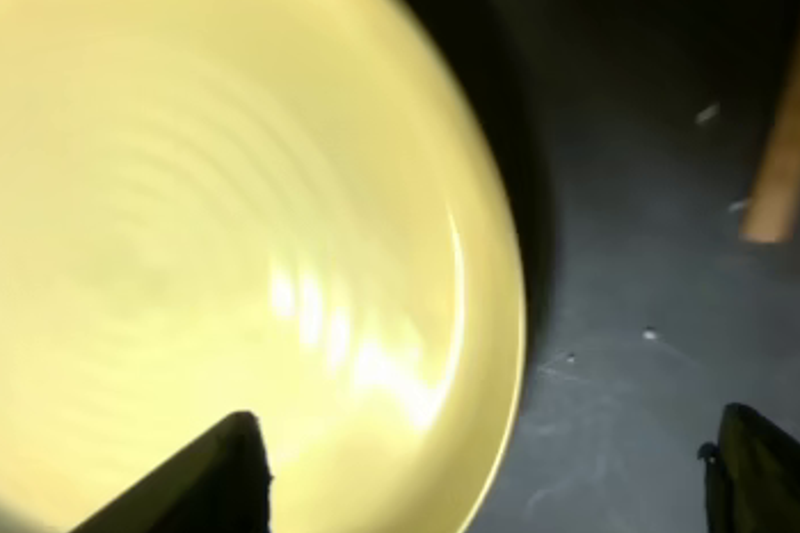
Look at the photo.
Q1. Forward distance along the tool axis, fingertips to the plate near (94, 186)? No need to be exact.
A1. 8 centimeters

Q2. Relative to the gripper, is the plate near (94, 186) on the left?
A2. yes

